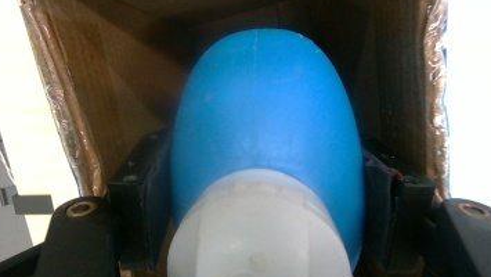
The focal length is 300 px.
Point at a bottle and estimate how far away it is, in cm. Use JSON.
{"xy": [239, 251], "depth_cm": 5.4}
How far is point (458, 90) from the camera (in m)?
0.216
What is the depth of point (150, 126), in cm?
13.2
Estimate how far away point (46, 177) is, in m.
0.306
